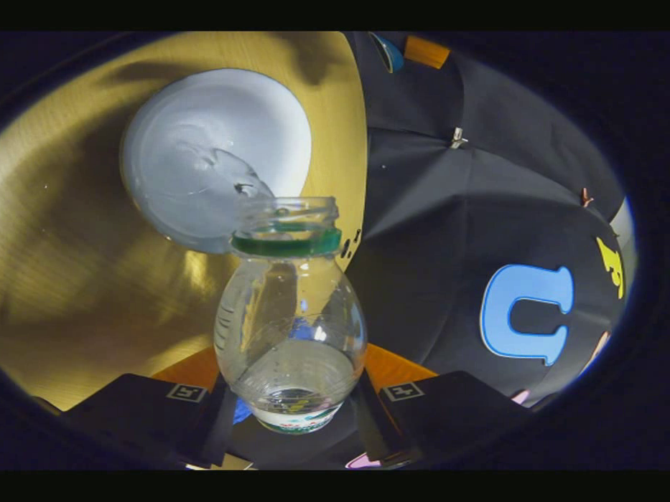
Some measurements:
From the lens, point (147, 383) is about 2 inches away.
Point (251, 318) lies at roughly 3 inches from the camera.
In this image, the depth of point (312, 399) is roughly 3 inches.
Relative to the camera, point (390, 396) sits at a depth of 3 inches.
